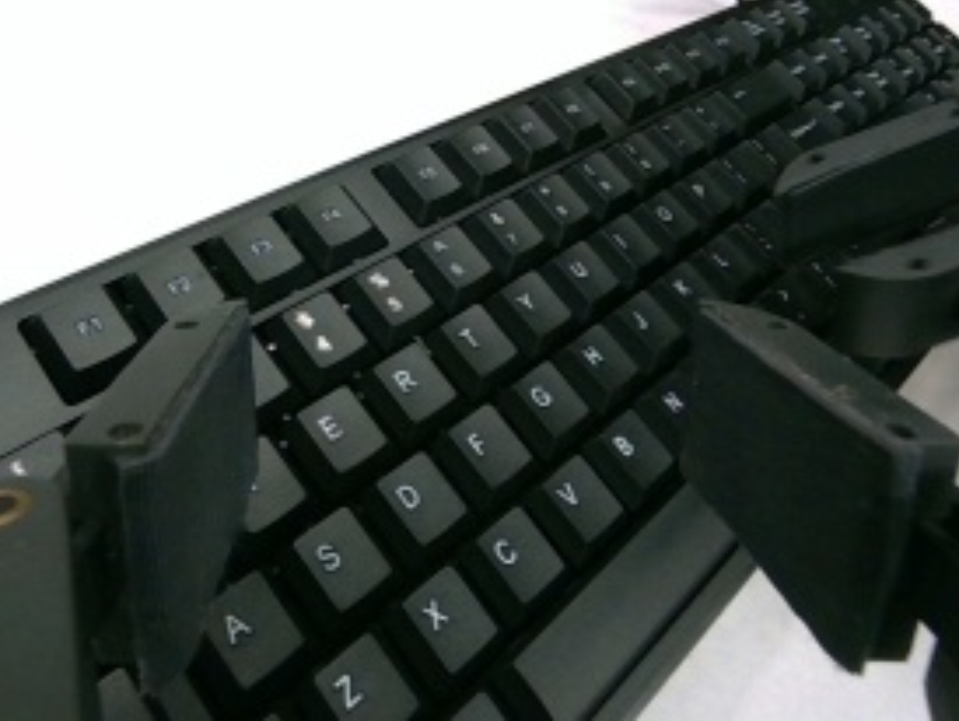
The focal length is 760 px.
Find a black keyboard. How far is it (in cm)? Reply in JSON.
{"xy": [488, 568], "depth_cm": 13.9}
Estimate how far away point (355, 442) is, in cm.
14.2
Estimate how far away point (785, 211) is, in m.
0.161
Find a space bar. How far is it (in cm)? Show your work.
Pixel: (582, 656)
Endpoints: (589, 587), (650, 644)
Size in the image = √((650 − 589)² + (644 − 587)²) = 83 px
Physical size ≈ 1.6 cm
Depth = focal length × physical size / size in the image = 760 × 1.6 / 83 = 14.7 cm
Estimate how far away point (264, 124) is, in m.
0.208
